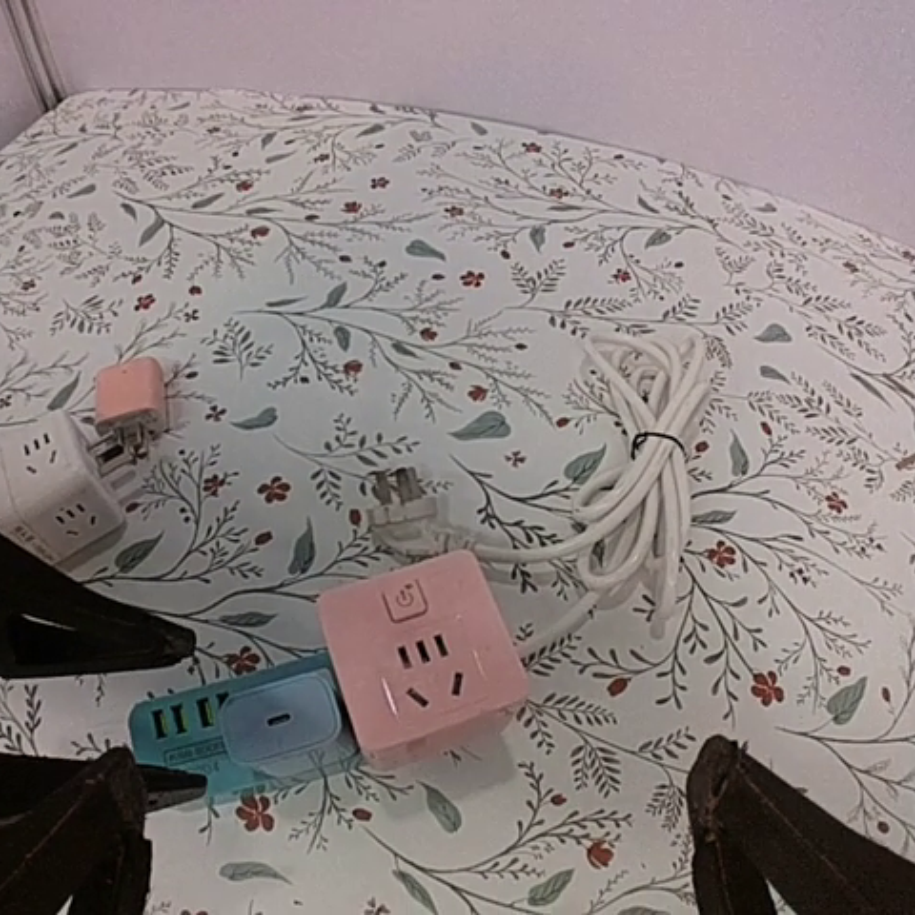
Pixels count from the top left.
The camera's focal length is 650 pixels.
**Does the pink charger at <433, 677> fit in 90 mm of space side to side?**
yes

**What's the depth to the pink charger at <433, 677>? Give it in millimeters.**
202 mm

